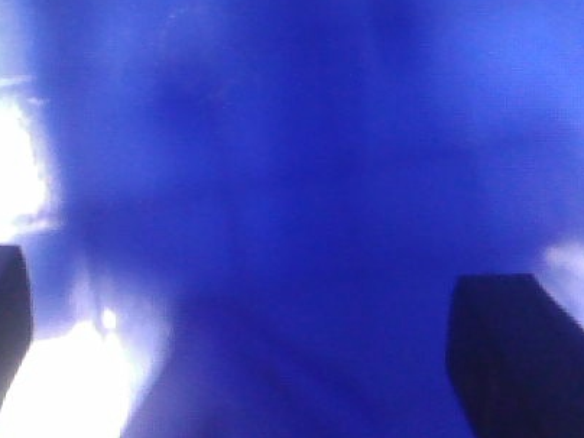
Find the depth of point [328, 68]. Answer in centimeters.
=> Around 17.8 centimeters
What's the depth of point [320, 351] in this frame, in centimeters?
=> Around 18.6 centimeters
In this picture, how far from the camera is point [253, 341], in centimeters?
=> Around 18.3 centimeters
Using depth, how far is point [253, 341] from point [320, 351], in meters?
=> Around 0.017 meters
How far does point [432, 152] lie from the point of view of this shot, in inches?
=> Around 7.2 inches
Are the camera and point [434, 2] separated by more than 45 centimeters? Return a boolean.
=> False
